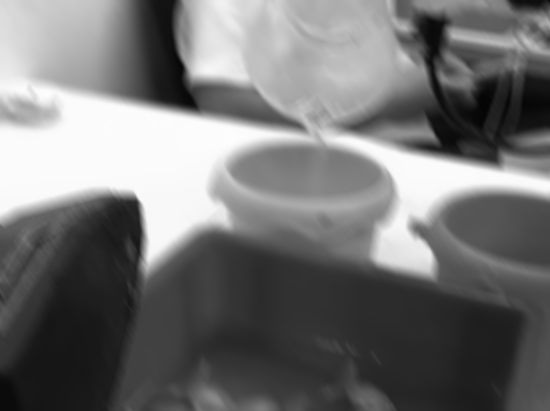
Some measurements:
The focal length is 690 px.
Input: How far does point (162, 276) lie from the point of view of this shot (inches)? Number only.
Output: 13.2
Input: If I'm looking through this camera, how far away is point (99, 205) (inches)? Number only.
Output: 3.5
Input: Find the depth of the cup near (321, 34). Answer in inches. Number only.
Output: 15.6
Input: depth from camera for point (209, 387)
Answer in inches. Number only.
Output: 13.5
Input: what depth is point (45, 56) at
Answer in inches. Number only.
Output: 35.9
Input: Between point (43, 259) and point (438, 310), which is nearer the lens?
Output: point (43, 259)
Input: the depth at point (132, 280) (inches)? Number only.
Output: 3.9
